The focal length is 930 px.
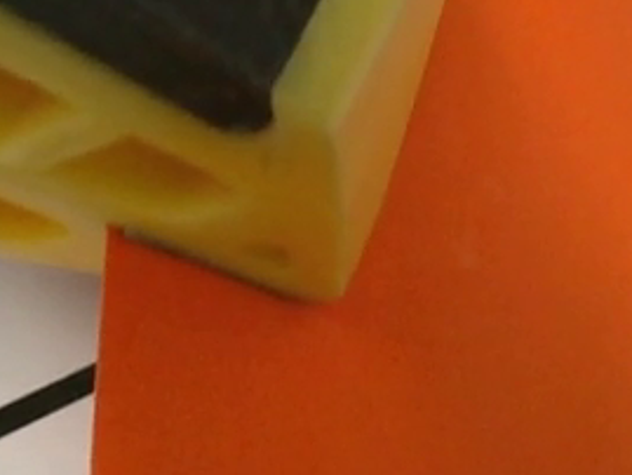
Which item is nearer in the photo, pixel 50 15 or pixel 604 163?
pixel 50 15

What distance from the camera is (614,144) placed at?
0.418ft

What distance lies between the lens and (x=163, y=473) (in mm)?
69

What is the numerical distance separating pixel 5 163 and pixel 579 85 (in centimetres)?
8.7

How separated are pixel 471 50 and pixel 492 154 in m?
0.011

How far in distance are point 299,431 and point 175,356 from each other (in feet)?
0.053

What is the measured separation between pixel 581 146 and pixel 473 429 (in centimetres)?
4.1

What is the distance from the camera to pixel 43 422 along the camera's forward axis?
11.8cm

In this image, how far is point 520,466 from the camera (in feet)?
0.356

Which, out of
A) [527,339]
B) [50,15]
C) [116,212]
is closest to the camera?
[50,15]

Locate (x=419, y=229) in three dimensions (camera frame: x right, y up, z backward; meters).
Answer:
(0.010, 0.001, -0.095)

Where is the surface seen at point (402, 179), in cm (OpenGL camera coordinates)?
(0.8, 0.5, -9.3)

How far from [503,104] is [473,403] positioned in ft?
0.110

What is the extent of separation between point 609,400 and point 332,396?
0.185 ft

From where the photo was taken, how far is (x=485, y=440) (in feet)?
0.338

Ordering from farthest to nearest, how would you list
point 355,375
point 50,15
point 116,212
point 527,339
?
point 527,339 → point 355,375 → point 116,212 → point 50,15

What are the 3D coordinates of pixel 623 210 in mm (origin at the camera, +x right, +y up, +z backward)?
(41, 3, -129)

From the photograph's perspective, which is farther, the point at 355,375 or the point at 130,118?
the point at 355,375

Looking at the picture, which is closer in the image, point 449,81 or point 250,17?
point 250,17

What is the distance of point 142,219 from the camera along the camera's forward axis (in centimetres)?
6.1

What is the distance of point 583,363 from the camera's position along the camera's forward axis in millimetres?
120

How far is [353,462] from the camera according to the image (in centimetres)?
8.6

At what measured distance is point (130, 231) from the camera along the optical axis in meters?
0.065
